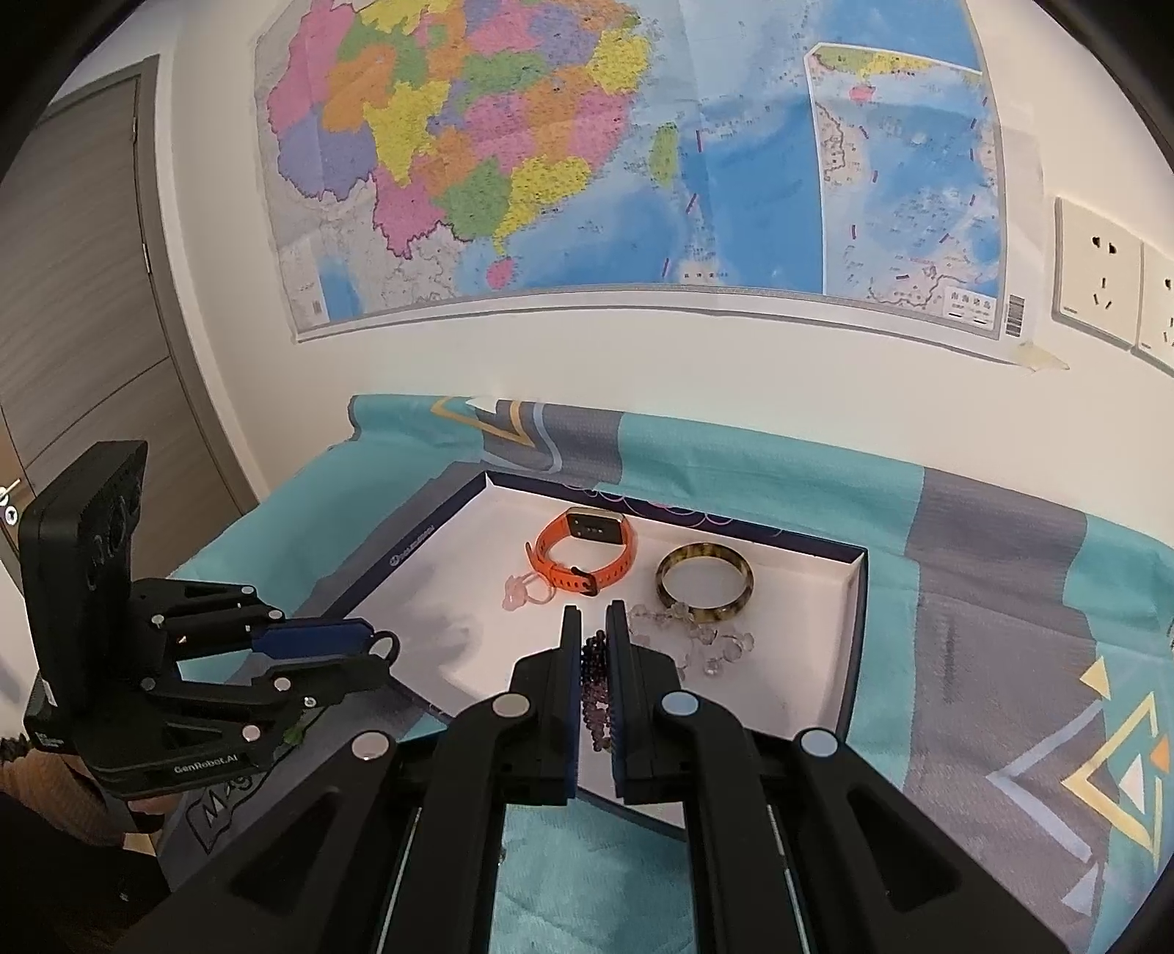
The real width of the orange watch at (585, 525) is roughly 6.8 centimetres.
